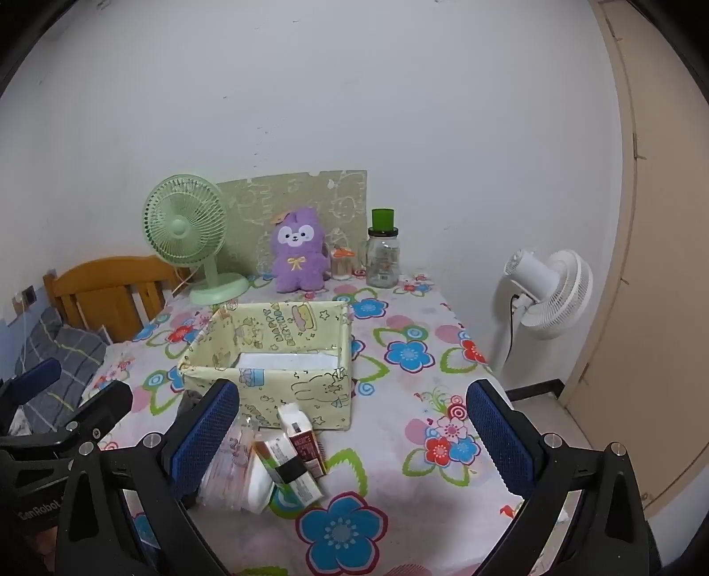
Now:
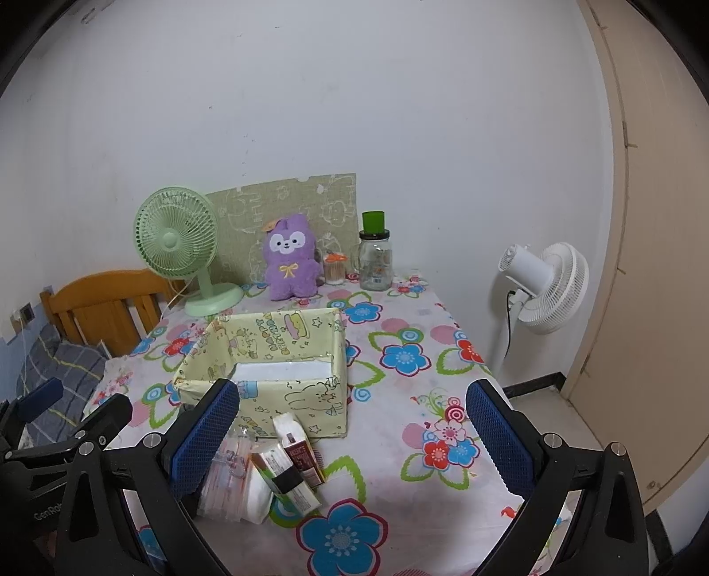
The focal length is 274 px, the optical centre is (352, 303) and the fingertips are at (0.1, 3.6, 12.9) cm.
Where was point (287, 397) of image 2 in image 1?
[294, 387]
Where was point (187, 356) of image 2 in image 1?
[192, 343]
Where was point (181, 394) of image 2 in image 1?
[186, 380]
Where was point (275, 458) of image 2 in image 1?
[279, 447]
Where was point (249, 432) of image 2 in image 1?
[252, 421]
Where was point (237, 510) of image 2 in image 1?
[237, 499]
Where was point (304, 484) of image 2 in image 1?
[307, 475]
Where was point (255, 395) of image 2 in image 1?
[262, 383]
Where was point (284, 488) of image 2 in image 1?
[287, 478]
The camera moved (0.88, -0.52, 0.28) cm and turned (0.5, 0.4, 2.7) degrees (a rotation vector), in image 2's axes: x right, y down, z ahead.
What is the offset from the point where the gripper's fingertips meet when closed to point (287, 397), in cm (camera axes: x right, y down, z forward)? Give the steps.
Match in image 1: (294, 387)
Lens distortion: small
With the camera's turn undone = (294, 387) rotated by (-0.5, -0.4, -2.7) degrees = (296, 392)
Shift in x = 296 - 287 = 9 px, too small to triangulate
Estimated depth ≈ 25.8 cm
Right of the camera ≈ -6.5 cm
Down from the camera ≈ 9.4 cm
Offset = (right, down, depth) - fingertips = (-6.5, 9.4, 25.8) - (0.1, 3.6, 12.9) = (-6.6, 5.8, 12.9) cm
Is that point where the fingertips would close? no
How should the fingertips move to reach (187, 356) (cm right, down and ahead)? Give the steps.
Match in image 1: (192, 343)
Lens distortion: too large to triangulate
Estimated depth ≈ 29.6 cm
Right of the camera ≈ -20.9 cm
Down from the camera ≈ 6.7 cm
Offset = (right, down, depth) - fingertips = (-20.9, 6.7, 29.6) - (0.1, 3.6, 12.9) = (-21.0, 3.1, 16.7) cm
Is that point where the fingertips would close? no
